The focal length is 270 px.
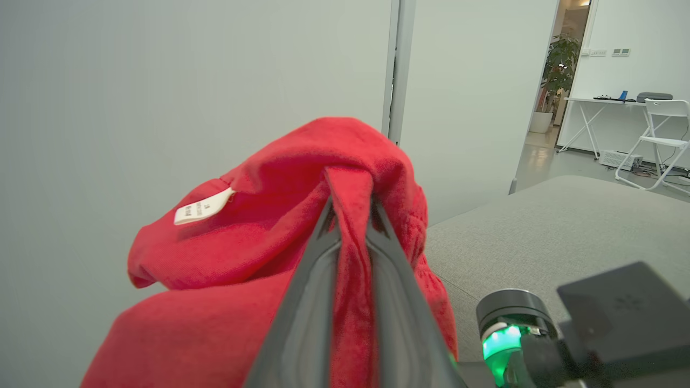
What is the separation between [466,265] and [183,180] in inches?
21.72

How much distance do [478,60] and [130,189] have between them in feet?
3.483

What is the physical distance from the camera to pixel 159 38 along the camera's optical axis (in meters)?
0.395

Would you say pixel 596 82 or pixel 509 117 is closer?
pixel 509 117

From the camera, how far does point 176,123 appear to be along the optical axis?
452mm

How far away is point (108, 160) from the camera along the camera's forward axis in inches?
16.10

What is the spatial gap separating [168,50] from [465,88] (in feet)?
2.888

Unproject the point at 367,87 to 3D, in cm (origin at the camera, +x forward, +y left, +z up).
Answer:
(68.3, -5.5, 25.4)

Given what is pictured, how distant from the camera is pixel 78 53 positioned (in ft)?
1.131

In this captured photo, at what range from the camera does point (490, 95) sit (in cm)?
102.5

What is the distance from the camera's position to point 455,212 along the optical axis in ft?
3.752

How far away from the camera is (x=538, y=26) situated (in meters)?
1.081

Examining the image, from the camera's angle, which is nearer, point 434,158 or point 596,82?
point 434,158

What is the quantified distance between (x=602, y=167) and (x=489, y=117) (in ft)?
9.526

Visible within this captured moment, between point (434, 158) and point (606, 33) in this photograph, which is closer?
point (434, 158)

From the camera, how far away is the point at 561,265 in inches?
18.03

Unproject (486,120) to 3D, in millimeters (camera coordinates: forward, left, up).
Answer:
(1063, -568, 261)
